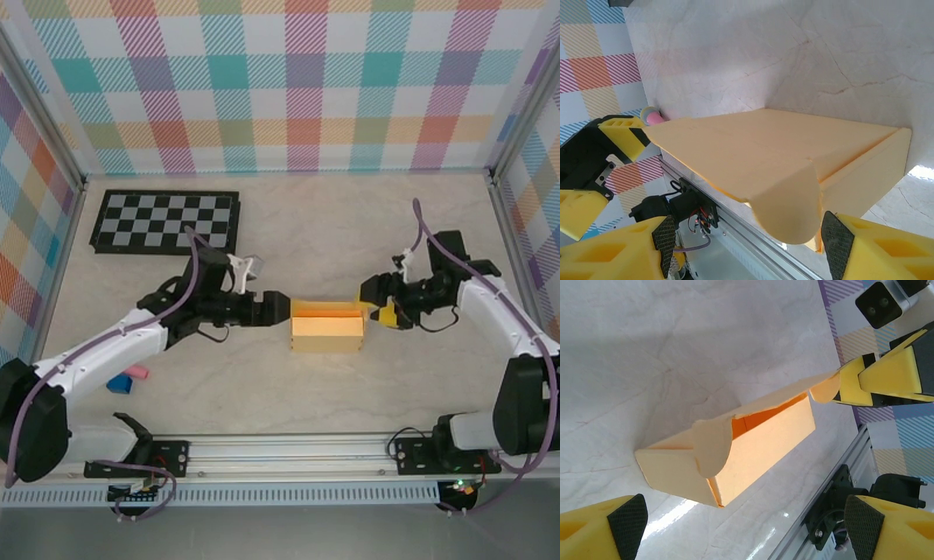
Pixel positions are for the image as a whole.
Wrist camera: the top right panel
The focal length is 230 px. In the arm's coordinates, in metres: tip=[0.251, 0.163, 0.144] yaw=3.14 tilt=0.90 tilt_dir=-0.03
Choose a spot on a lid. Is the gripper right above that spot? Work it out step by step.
Lid: pixel (764, 151)
Spot straight below the gripper: (772, 211)
Offset right in the image: about -0.032 m
Offset up in the image: about 0.009 m
Image right, in the arm's axes = (cos(yaw), sin(yaw)) = (cos(3.14), sin(3.14)) = (-1.000, 0.002)
Image up, in the arm's axes = (-sin(yaw), cos(yaw)) = (-0.002, -1.000)
Move = offset right * image right + offset up * image up = -0.032 * (-1.000, 0.002) + 0.009 * (-0.002, -1.000) = (0.032, -0.009) m
Goal = tip + move = (0.251, 0.163) + (0.032, -0.009) = (0.283, 0.154) m
Distance to move = sqrt(0.032^2 + (-0.009)^2) = 0.033 m
Lined up (within 0.02 m)? 0.033 >= 0.02, so no
